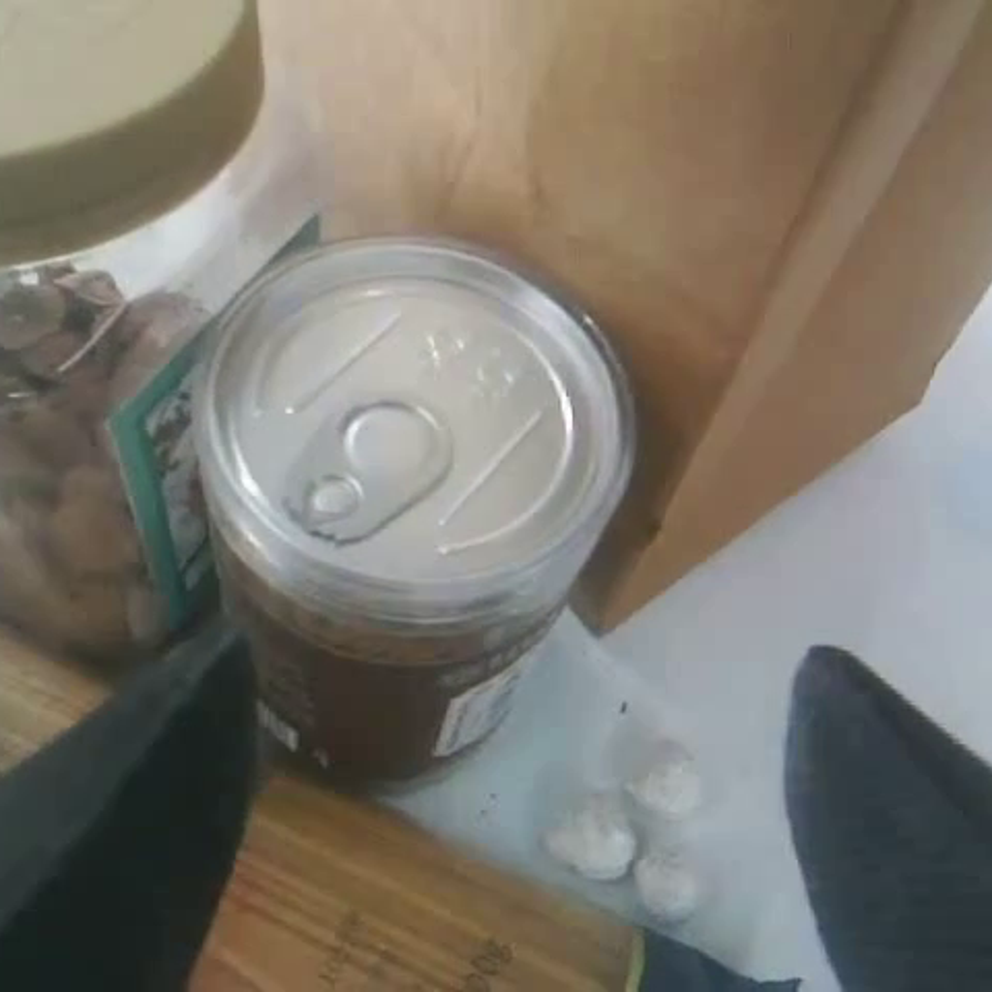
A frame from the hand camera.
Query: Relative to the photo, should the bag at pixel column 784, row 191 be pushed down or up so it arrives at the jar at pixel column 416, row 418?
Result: down
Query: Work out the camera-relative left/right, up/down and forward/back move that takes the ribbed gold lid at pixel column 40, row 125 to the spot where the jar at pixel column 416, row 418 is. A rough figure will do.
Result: right: 4 cm; down: 3 cm; forward: 4 cm
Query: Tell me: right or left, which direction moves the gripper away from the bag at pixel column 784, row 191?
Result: left
